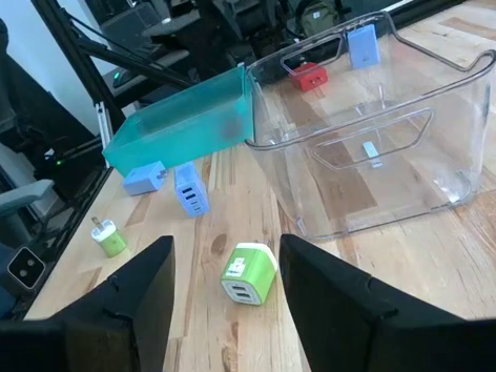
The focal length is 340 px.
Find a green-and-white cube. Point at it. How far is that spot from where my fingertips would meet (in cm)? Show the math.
Where the fingertips would meet: pixel (234, 247), depth ≈ 10.9 cm
Green-and-white cube: pixel (249, 273), depth ≈ 26.0 cm
Forward = object depth - fingertip depth = 26.0 - 10.9 = 15.1 cm
Right of the fingertips ≈ 2.6 cm
Down from the fingertips ≈ 4.6 cm
Straight-line distance = √(forward² + right² + down²) = √(15.1² + 2.6² + 4.6²) = 16.0 cm
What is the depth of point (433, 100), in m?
0.21
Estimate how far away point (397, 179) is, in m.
0.25
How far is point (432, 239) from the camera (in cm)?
24.9
